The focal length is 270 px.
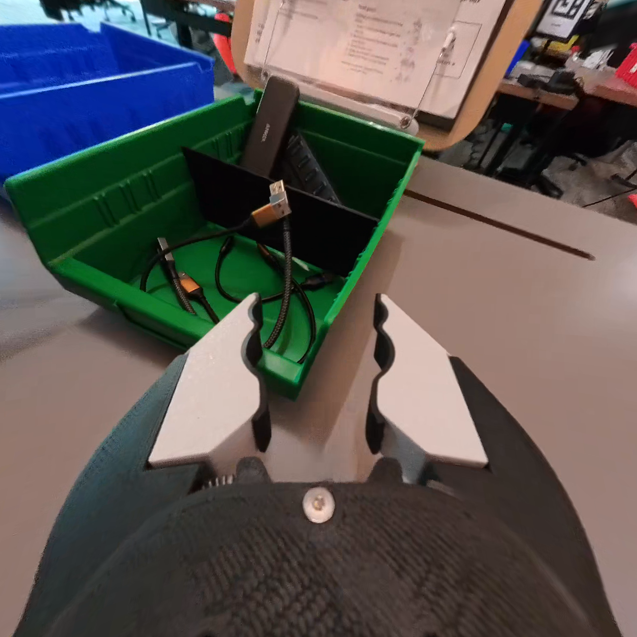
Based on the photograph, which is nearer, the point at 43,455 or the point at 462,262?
the point at 43,455

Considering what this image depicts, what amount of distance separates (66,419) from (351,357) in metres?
0.211

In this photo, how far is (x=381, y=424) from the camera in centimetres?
7.1

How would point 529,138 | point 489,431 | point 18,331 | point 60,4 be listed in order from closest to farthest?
1. point 489,431
2. point 18,331
3. point 529,138
4. point 60,4

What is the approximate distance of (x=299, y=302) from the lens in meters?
0.266

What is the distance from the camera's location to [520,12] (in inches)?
10.55

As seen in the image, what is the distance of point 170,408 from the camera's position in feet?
0.235

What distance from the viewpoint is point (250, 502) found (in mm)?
50

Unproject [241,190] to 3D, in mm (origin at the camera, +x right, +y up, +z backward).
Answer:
(-75, 123, -257)

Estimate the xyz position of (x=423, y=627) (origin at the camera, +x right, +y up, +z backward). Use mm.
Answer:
(15, -43, -37)

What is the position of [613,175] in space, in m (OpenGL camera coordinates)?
(2.974, 1.447, -2.702)

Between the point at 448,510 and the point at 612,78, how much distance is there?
207.7 centimetres

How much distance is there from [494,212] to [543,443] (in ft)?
1.195

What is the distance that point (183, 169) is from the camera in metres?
0.260

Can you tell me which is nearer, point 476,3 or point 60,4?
point 476,3

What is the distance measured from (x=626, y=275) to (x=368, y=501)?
1.779 feet

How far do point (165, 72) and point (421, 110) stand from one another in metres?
0.302

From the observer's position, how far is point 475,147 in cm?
266.3

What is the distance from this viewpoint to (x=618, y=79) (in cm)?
119.1

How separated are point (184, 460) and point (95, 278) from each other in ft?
0.612

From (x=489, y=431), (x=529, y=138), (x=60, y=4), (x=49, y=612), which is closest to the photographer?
(x=49, y=612)

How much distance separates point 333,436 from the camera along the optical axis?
19.8 cm

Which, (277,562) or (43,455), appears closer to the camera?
(277,562)
